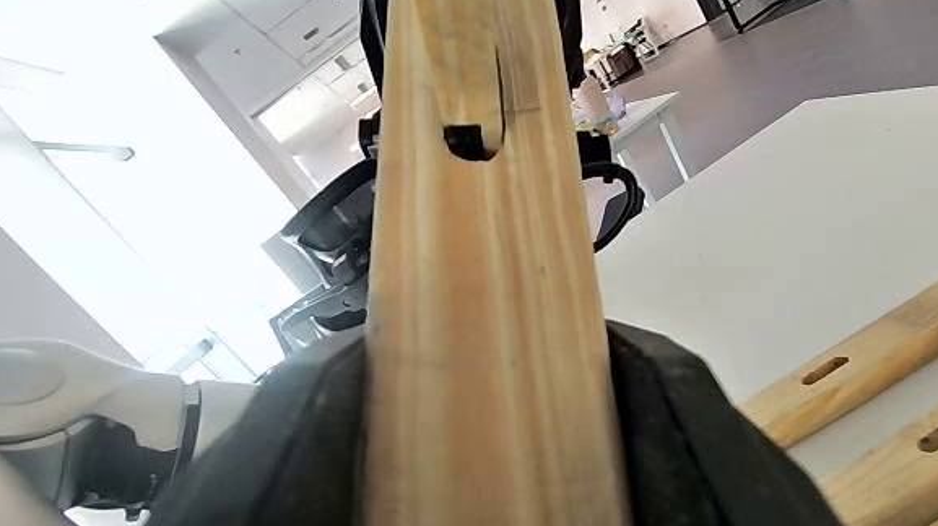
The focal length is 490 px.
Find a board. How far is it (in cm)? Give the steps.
Position in the image: (924, 328)
Edges: (865, 326), (898, 378)
Size in the image = sqrt((898 - 865)^2 + (378 - 326)^2) = 62 px
Real size ≈ 3.7 cm
Depth = focal length * real size / size in the image = 490 * 3.7 / 62 = 29.2 cm
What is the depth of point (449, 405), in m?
0.075
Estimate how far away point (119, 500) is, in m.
0.267
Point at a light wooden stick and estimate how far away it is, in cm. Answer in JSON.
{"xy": [498, 520], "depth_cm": 6.9}
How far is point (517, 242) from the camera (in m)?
0.084
